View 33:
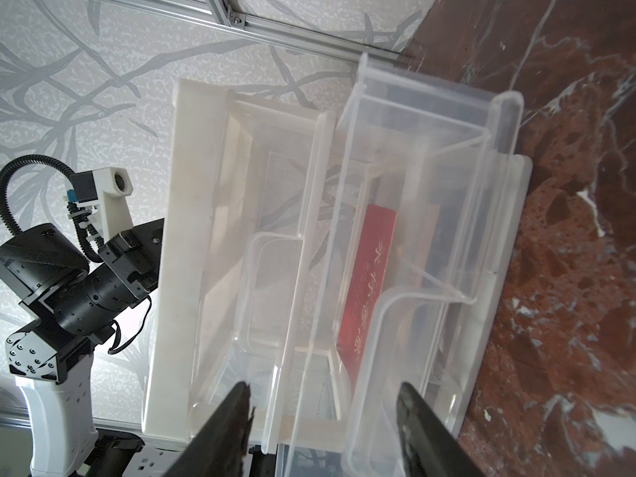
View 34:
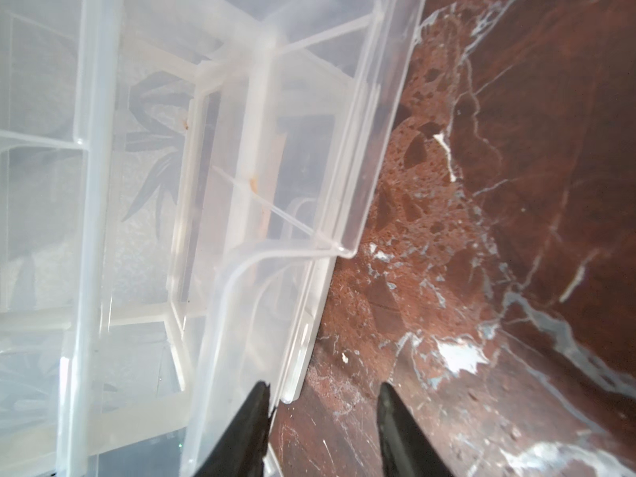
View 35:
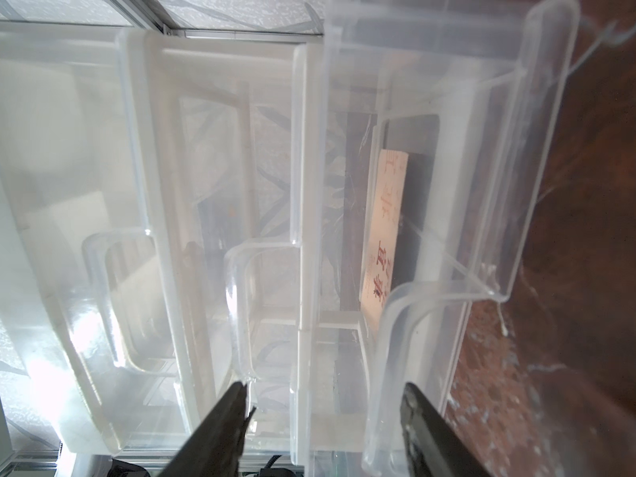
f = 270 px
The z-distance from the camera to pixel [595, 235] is 65 millimeters.
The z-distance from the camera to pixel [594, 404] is 64 millimeters.
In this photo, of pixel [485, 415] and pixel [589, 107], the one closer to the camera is pixel [589, 107].
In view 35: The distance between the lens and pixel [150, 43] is 101 millimeters.
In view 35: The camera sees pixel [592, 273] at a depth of 66 millimeters.
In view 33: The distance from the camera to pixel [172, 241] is 178 millimeters.
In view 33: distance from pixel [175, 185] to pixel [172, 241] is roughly 35 millimeters
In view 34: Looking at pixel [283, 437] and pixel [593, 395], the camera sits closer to pixel [593, 395].
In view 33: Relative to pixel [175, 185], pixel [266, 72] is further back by 475 millimeters.
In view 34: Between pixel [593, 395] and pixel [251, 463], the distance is 113 millimeters.
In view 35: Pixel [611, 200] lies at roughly 62 millimeters from the camera.
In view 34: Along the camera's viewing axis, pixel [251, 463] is 73 millimeters out.
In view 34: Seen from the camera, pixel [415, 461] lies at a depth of 61 millimeters.
